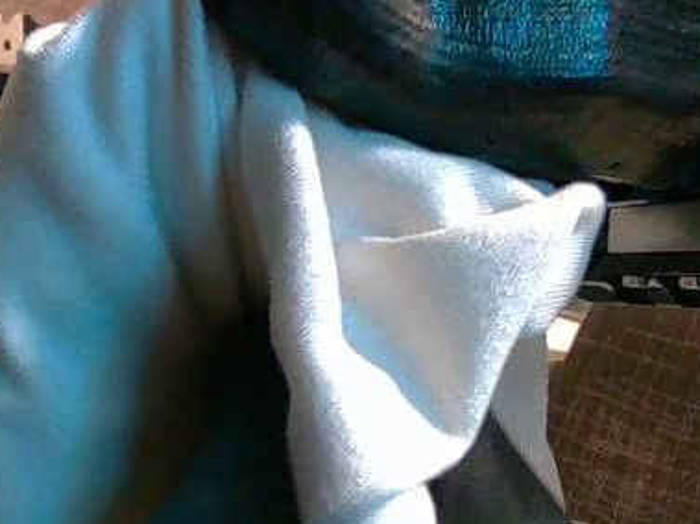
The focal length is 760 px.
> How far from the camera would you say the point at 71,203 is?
Roughly 3.1 inches
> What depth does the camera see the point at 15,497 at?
Roughly 3.0 inches
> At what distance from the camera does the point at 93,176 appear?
Roughly 3.1 inches
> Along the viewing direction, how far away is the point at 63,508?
Roughly 3.0 inches
